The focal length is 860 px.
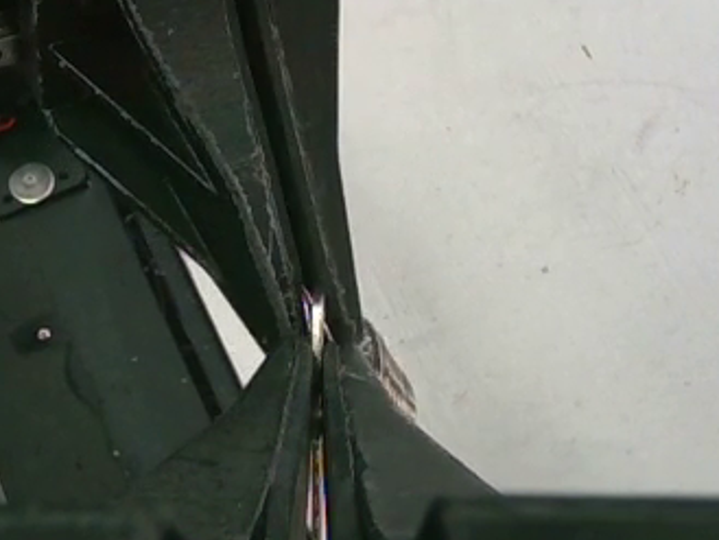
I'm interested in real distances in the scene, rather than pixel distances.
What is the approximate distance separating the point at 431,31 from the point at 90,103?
518 millimetres

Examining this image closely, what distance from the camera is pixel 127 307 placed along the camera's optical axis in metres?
0.57

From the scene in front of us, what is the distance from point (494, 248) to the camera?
60.5 centimetres

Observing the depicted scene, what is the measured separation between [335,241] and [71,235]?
18.09 inches

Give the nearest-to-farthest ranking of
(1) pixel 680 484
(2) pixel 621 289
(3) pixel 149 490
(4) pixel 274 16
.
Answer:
1. (3) pixel 149 490
2. (4) pixel 274 16
3. (1) pixel 680 484
4. (2) pixel 621 289

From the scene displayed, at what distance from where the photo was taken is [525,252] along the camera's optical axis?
0.61 m

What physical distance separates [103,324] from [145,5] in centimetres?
45.7

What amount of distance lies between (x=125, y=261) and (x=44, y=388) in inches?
3.83

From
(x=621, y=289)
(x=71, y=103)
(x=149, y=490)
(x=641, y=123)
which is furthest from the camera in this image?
(x=641, y=123)

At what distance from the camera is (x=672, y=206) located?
0.63 metres

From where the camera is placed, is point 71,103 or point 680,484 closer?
point 71,103

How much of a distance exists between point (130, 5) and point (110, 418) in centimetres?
45.0

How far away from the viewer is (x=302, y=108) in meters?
0.15

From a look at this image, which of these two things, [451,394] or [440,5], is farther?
[440,5]

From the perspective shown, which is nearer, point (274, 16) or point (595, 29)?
point (274, 16)

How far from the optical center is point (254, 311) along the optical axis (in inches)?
6.50

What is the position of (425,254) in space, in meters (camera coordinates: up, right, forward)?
(0.011, 0.045, 0.598)

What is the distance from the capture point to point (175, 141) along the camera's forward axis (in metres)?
0.16

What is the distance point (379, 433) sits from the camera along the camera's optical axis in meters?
0.10

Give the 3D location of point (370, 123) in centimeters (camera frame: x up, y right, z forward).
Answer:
(10.7, 0.8, 62.8)

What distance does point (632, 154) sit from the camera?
2.101 ft

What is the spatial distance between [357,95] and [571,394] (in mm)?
261

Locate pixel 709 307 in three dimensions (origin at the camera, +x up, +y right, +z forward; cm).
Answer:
(-2.6, 24.3, 60.7)
